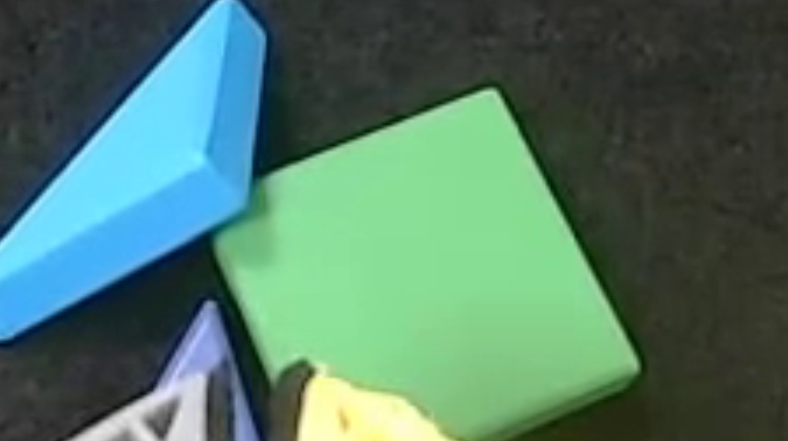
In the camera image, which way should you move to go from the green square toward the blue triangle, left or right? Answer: Left.
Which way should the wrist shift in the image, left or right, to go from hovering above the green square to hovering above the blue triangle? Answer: Left.
